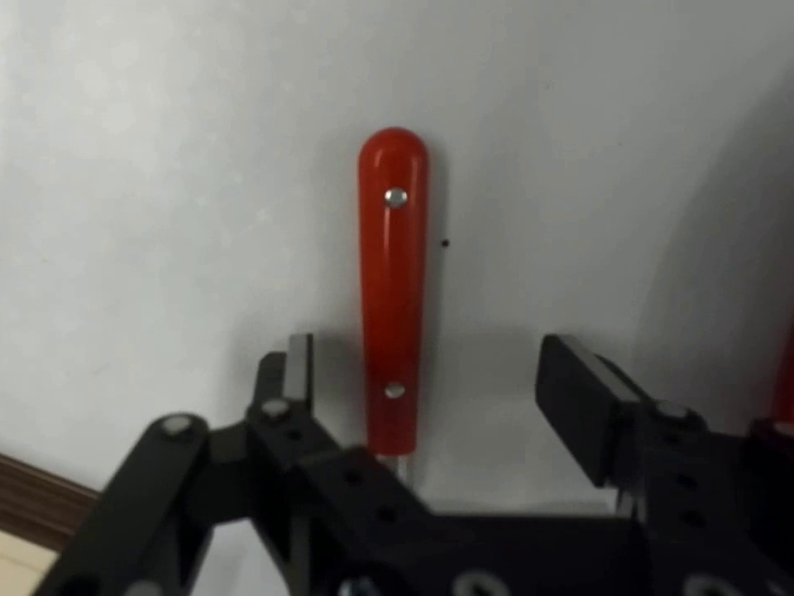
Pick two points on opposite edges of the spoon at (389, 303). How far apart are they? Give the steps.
Real size ≈ 1.6 cm
Endpoints: (361, 303), (423, 303)
Size in pixels = 423 - 361 = 62 px
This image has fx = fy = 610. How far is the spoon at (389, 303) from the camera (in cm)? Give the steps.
Depth = focal length × real size / size in pixels = 610 × 1.6 / 62 = 15.7 cm
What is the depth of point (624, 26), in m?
0.147
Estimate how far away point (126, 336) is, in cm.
17.3
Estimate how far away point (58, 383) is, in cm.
17.7
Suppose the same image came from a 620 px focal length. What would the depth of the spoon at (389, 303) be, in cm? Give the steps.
Depth = focal length × real size / size in pixels = 620 × 1.6 / 62 = 16.0 cm
